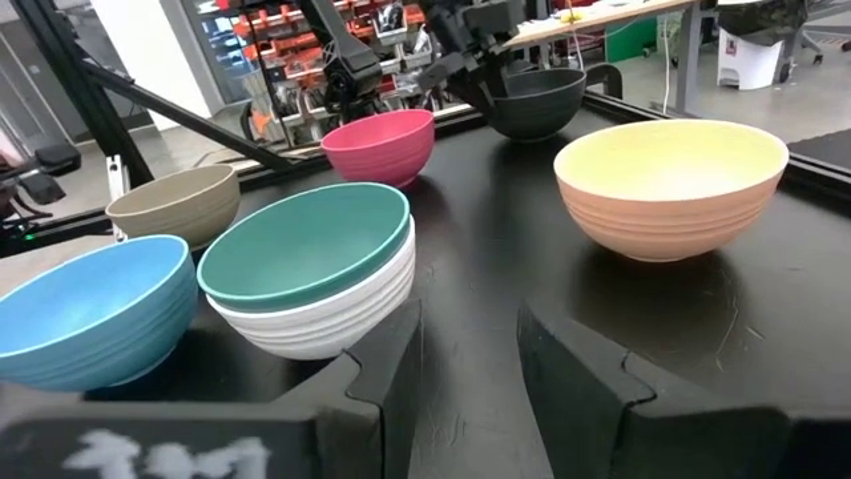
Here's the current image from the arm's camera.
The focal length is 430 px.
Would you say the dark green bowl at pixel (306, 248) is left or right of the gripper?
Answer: left
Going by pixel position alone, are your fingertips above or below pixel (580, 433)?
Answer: above
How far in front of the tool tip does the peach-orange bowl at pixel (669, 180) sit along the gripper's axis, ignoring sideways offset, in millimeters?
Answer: approx. 270mm
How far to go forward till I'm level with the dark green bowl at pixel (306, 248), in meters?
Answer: approx. 0.25m
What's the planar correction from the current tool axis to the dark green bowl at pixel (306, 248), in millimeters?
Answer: 117mm left / 80mm down
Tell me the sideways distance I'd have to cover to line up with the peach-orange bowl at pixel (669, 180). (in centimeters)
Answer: 20cm right
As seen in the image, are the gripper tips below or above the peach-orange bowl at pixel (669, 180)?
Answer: below
